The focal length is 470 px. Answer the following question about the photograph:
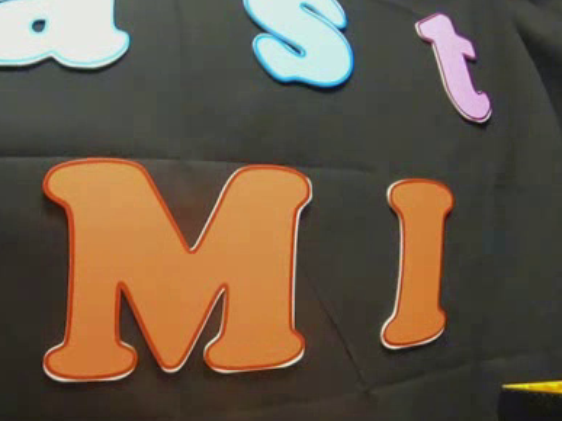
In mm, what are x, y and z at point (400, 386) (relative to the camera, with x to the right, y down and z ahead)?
(235, 329, 756)

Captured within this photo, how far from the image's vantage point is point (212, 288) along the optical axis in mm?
620

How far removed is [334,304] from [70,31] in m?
0.607

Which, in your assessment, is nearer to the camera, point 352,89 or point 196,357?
point 196,357

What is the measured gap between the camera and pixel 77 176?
553 millimetres

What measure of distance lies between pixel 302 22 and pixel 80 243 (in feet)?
1.863

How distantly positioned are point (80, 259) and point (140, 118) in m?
0.238

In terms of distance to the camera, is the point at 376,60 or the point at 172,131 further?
the point at 376,60

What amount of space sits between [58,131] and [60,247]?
18.0cm

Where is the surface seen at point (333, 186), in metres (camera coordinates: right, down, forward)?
(0.084, -0.042, 0.734)

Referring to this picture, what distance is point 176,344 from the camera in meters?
0.587

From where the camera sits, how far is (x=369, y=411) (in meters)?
0.737

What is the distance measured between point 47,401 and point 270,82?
0.634 m

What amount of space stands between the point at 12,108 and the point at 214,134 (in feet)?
0.942

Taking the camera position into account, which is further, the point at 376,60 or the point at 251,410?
the point at 376,60

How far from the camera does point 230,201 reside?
0.648m

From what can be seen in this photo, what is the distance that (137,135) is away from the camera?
0.609 meters

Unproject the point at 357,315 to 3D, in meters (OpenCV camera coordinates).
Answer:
(0.131, 0.180, 0.723)

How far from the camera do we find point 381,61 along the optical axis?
0.847 metres

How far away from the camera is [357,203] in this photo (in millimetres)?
753

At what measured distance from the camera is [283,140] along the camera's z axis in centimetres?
70.9
